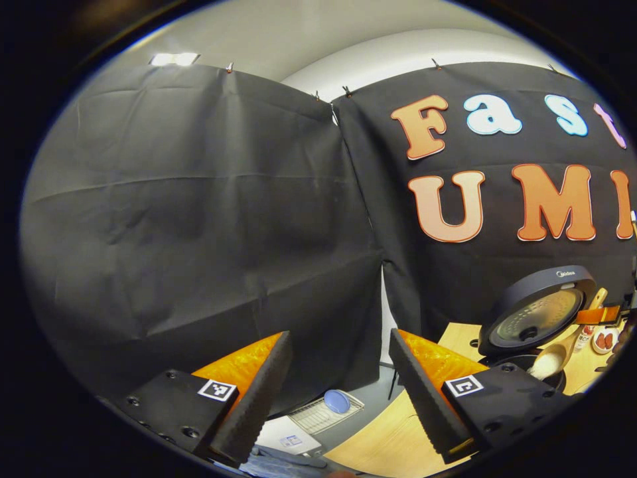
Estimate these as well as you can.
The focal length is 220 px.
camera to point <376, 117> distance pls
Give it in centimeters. 87.8
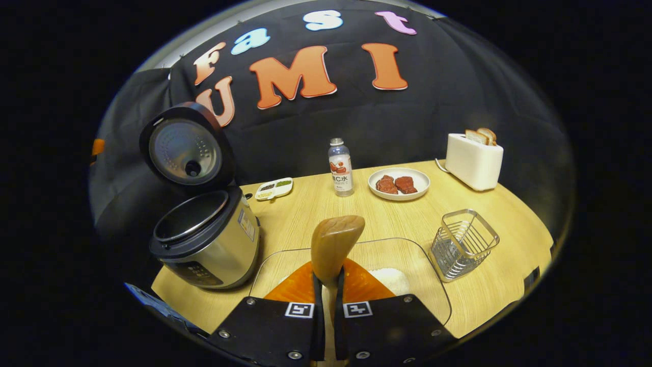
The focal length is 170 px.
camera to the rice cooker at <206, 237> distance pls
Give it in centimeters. 18.0
